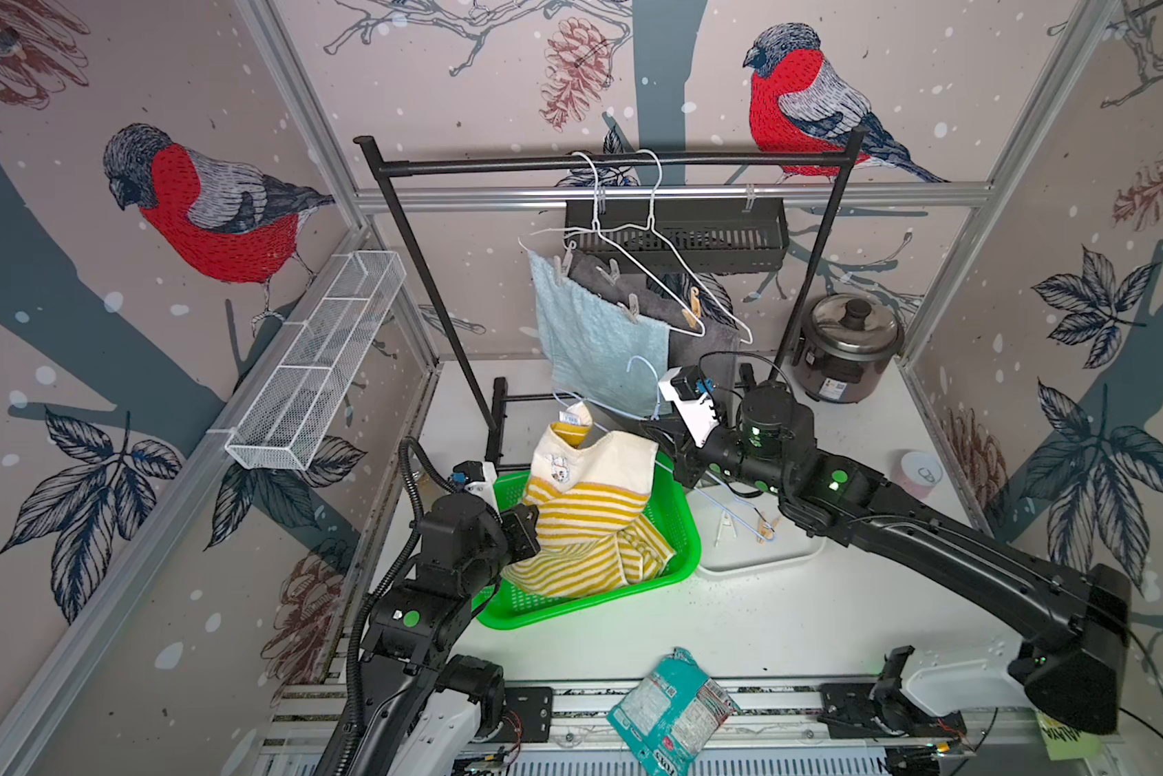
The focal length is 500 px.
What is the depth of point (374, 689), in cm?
46.2
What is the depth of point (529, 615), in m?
0.763
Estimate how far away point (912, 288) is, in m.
1.139
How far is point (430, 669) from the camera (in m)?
0.487
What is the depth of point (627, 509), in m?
0.788
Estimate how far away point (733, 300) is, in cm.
117.8
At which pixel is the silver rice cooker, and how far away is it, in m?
(849, 340), 1.016 m
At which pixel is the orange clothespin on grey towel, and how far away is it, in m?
(694, 298), 0.744 m
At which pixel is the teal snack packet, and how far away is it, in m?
(676, 714), 0.718 m
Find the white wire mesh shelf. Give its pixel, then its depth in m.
(303, 392), 0.755 m
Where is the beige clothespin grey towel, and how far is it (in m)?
(612, 277), 0.817 m
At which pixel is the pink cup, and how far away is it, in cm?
(925, 470), 95.7 cm
